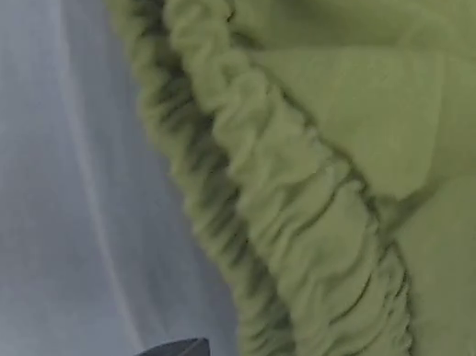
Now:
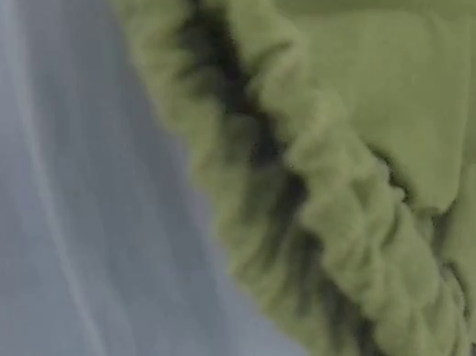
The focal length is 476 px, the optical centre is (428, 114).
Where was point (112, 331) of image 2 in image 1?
[150, 334]
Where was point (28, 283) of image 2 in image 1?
[82, 295]
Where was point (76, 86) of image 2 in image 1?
[121, 134]
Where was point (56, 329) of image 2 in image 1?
[104, 333]
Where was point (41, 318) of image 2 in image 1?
[92, 324]
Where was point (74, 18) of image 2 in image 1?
[117, 79]
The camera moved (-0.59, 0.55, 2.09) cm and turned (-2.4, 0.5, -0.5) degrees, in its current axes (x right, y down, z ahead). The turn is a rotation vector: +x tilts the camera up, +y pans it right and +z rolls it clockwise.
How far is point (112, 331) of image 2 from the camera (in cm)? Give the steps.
In image 1: (150, 334)
Lens distortion: too large to triangulate
Depth: about 7.5 cm
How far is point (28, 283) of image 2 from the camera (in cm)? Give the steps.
In image 1: (82, 295)
Lens distortion: too large to triangulate
Depth: about 6.6 cm
